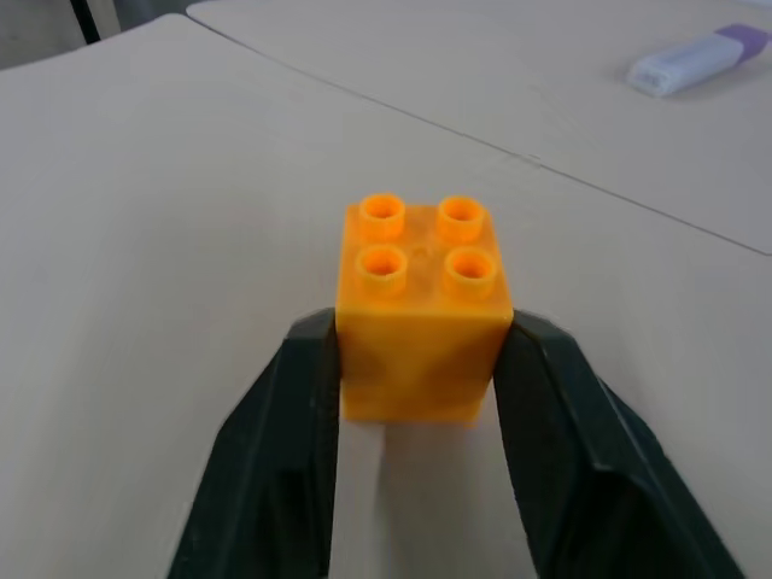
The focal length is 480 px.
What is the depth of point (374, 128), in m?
0.20
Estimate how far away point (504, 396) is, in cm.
8.8
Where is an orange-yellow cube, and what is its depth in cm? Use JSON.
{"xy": [422, 304], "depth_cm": 8.2}
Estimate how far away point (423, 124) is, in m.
0.21
